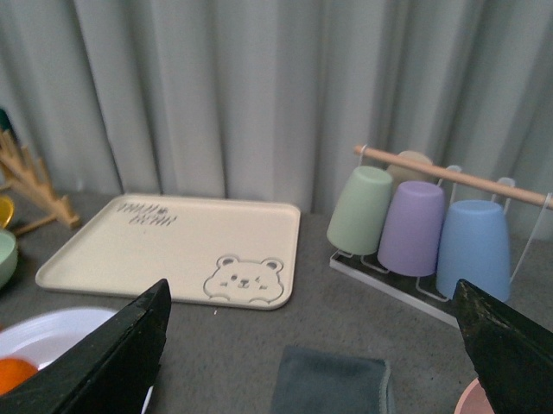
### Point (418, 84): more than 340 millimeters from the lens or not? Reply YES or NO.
YES

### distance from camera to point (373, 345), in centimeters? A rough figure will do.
Approximately 40 centimeters.

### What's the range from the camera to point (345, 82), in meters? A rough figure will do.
Close to 0.58 meters.

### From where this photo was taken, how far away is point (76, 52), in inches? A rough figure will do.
Point (76, 52) sits about 24 inches away.

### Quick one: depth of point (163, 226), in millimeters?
Point (163, 226) sits about 609 millimeters away.

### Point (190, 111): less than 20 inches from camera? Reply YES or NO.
NO

